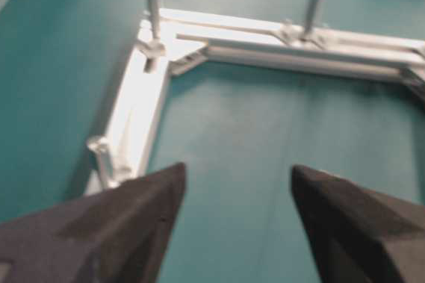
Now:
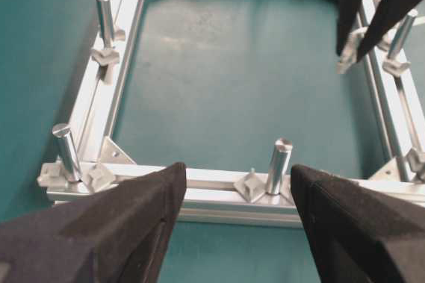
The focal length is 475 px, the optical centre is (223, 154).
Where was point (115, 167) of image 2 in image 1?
out of view
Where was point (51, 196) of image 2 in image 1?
out of view
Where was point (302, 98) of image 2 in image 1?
hidden
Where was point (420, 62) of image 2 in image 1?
out of view
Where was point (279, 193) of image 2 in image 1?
out of view
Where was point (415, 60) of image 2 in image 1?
out of view
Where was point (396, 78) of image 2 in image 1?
out of view
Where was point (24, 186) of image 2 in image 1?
out of view
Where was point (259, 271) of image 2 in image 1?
out of view
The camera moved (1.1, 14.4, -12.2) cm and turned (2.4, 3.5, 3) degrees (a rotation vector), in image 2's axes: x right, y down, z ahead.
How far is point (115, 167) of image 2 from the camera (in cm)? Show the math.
In image 1: out of view, so can't triangulate
Estimated depth ≈ 35.7 cm
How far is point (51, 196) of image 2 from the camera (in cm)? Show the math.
In image 1: out of view, so can't triangulate
Estimated depth ≈ 34.2 cm
